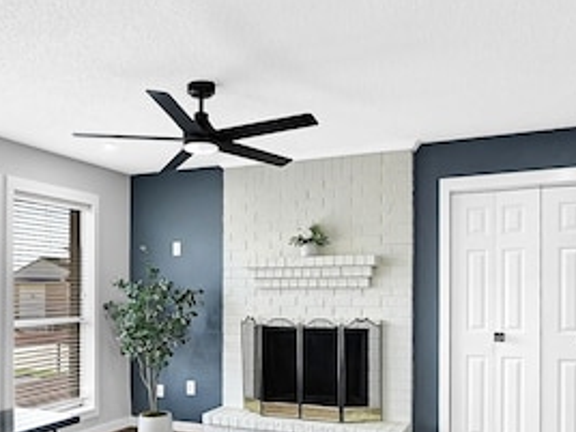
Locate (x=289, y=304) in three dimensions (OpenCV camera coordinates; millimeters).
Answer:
(-4, 795, 5348)

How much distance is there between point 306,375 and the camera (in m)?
5.12

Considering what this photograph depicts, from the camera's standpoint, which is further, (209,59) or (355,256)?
(355,256)

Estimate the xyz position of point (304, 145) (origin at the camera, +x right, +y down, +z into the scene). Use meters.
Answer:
(0.11, -0.54, 5.08)

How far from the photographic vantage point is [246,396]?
5265mm

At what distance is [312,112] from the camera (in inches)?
165

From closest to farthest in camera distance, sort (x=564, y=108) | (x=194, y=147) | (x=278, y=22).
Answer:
(x=278, y=22)
(x=194, y=147)
(x=564, y=108)

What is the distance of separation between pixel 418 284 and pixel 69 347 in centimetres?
308

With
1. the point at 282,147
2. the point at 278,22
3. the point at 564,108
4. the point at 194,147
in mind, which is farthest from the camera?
the point at 282,147

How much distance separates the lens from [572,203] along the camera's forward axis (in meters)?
4.72

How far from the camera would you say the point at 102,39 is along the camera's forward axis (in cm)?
294

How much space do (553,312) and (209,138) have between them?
298 cm

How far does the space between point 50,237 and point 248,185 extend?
1.80 m

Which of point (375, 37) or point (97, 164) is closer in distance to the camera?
point (375, 37)

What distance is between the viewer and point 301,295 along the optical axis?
17.4ft

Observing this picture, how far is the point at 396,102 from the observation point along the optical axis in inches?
158

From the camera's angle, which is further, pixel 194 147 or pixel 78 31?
pixel 194 147

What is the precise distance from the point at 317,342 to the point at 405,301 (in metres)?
0.81

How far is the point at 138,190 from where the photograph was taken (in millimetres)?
6096

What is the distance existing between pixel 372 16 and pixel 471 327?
2922 mm

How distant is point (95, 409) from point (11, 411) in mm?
1357

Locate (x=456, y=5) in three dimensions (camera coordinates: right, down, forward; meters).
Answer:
(0.68, -0.84, 2.71)

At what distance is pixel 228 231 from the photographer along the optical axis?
18.4 ft
